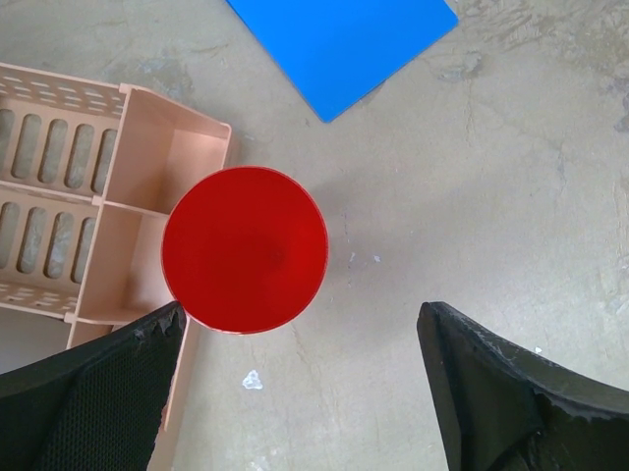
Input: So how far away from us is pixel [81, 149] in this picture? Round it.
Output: I'd say 0.38 m.
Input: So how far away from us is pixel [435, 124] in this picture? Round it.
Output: I'd say 0.38 m.
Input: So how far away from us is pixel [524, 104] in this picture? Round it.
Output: I'd say 0.38 m.
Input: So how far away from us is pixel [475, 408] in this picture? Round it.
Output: I'd say 0.10 m.
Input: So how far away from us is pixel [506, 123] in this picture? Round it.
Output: I'd say 0.38 m.
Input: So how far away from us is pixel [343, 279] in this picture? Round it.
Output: I'd say 0.37 m.
